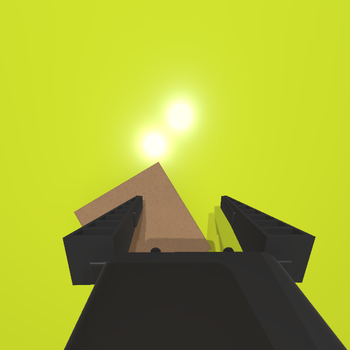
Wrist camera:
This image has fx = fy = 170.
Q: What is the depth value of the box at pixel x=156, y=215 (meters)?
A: 0.163
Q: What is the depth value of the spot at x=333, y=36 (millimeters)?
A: 219
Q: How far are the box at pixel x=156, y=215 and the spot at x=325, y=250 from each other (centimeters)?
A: 19.4
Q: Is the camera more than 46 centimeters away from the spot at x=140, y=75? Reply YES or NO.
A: NO
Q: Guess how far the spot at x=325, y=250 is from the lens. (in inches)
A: 7.5
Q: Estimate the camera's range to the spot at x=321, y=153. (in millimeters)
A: 202
